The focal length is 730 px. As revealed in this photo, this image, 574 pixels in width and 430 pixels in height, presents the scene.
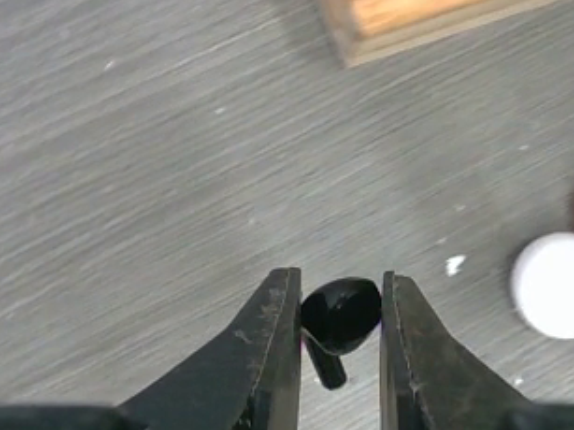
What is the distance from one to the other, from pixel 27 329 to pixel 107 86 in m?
0.112

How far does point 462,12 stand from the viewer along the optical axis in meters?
0.310

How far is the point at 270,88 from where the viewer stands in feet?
1.126

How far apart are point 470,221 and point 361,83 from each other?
84 millimetres

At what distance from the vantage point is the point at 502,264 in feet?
1.127

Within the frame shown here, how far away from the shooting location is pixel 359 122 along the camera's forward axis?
0.345 metres

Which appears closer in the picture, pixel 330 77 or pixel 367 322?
pixel 367 322

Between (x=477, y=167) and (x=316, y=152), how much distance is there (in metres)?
0.078

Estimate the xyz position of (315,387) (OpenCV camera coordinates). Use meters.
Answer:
(0.013, 0.078, 0.332)

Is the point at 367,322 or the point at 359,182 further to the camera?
the point at 359,182

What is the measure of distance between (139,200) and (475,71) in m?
0.171

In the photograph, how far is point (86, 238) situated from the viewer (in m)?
0.331

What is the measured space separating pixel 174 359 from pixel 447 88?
0.588 ft

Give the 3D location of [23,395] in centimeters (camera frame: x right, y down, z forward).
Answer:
(-11.2, 7.7, 32.3)

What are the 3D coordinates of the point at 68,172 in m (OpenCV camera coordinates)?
(-0.096, -0.019, 0.333)

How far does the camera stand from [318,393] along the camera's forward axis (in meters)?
0.332

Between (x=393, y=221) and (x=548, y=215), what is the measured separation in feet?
0.253

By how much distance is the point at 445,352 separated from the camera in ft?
0.327

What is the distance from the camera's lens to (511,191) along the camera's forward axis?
34.7 centimetres

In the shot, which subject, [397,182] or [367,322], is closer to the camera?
[367,322]

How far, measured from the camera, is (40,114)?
13.15 inches
